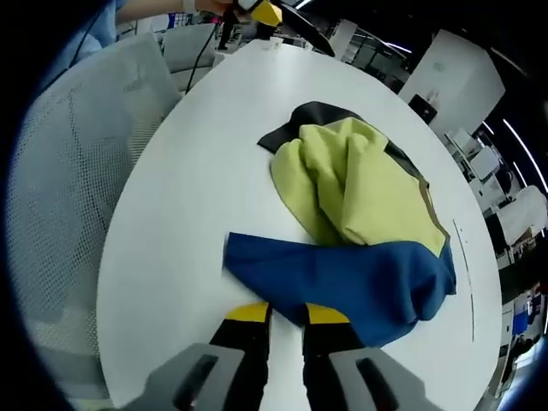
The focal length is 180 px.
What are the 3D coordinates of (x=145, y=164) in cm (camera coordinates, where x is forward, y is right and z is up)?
(14.3, -14.4, 5.6)

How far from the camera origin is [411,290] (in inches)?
4.81

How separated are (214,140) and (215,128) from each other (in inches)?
1.01

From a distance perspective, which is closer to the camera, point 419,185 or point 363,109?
point 419,185

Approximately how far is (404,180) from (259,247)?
0.832 feet

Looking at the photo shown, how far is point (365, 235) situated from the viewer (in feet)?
0.354

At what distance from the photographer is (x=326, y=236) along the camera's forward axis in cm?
15.4

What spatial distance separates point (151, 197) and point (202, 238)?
66 millimetres

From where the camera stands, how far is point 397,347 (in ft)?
0.392

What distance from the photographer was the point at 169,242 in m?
0.118

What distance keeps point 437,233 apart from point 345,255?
0.210m

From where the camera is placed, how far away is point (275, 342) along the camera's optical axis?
105 mm

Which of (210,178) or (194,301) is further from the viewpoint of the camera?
(210,178)

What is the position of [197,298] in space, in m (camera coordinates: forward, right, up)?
(0.106, -0.059, -0.055)

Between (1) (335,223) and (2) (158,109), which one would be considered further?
(2) (158,109)

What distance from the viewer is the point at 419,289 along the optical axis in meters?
0.125

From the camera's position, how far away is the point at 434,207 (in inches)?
10.11

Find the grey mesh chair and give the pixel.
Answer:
(60, 171)
